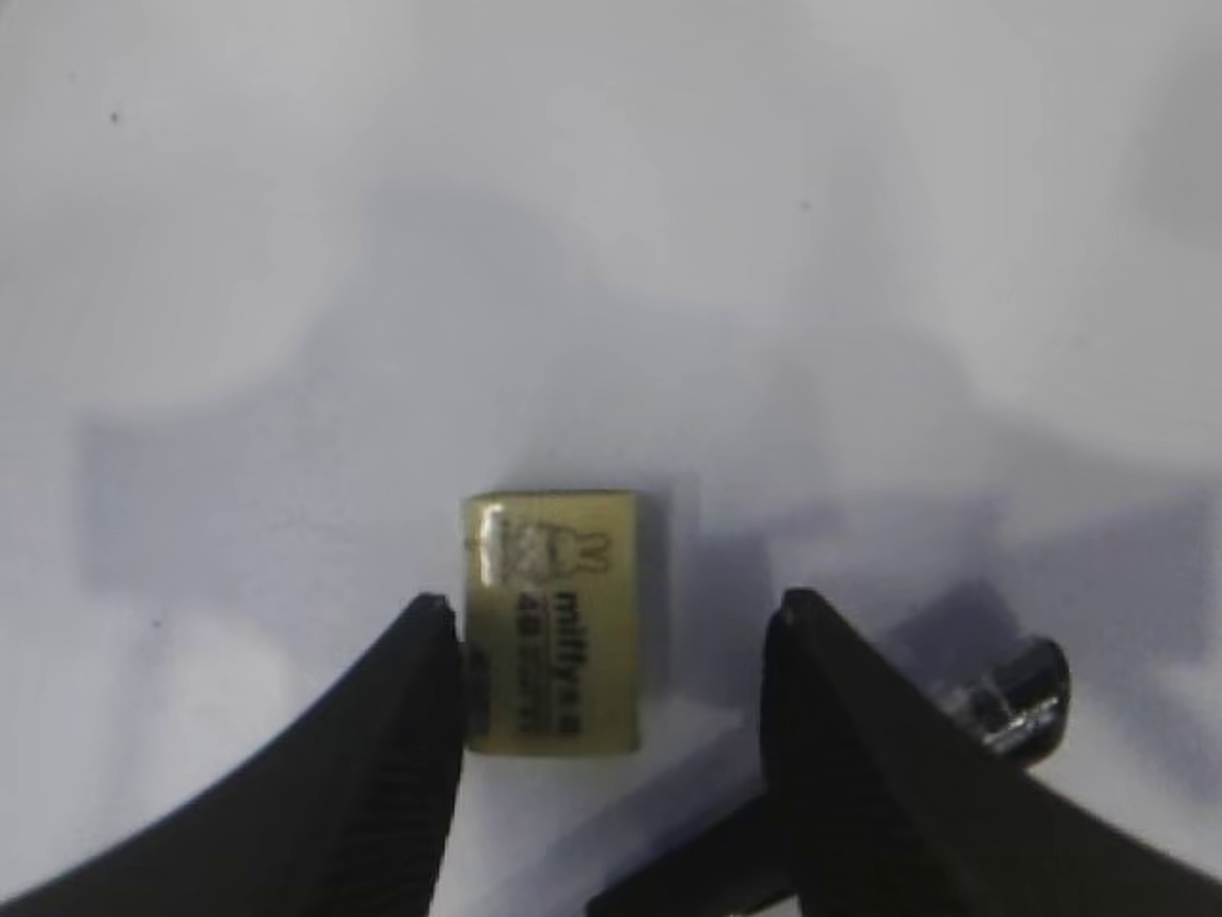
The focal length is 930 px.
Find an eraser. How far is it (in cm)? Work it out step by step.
Location: (554, 621)
Edge pixels: (550, 491), (554, 755)
Size in pixels = sqrt((554 - 550)^2 + (755 - 491)^2) = 264 px
True size: about 3.2 cm
Depth = focal length * true size / size in pixels = 930 * 3.2 / 264 = 11.3 cm
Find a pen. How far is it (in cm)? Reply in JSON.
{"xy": [1003, 686], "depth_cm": 11.4}
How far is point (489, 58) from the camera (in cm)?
12.7
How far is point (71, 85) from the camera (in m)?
0.13
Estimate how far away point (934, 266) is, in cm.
12.1
